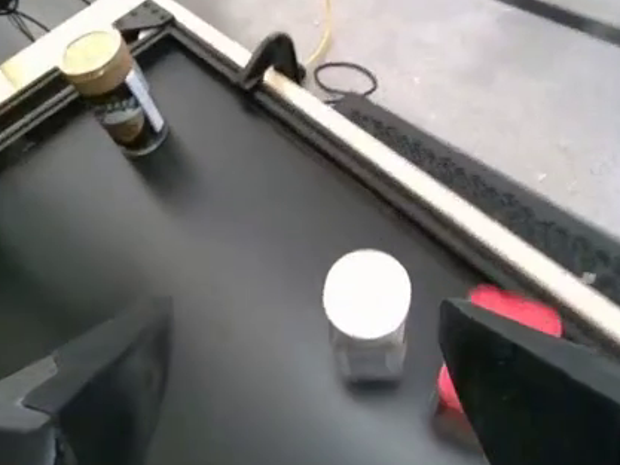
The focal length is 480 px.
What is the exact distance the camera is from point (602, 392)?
66 mm

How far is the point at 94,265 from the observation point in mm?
418

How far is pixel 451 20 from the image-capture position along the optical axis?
1809 mm

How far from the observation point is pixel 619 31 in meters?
1.675

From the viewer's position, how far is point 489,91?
5.277ft

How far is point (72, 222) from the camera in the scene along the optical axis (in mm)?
446

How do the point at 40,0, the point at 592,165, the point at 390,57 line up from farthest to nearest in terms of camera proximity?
the point at 40,0
the point at 390,57
the point at 592,165

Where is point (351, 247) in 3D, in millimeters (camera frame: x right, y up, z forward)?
(32, -12, 393)

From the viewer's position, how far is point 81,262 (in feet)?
1.379

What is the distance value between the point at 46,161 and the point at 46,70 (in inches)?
5.17

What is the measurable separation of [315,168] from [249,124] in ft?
0.303

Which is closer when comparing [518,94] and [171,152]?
[171,152]

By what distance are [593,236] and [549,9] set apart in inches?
57.40

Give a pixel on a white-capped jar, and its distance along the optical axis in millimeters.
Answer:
(366, 317), 249 millimeters

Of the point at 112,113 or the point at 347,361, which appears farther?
the point at 112,113

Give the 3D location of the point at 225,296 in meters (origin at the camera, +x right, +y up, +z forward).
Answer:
(-0.069, -0.052, 0.385)

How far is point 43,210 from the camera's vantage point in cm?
45.9

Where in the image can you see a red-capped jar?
[521,311]

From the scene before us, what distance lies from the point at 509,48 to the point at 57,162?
5.342 feet
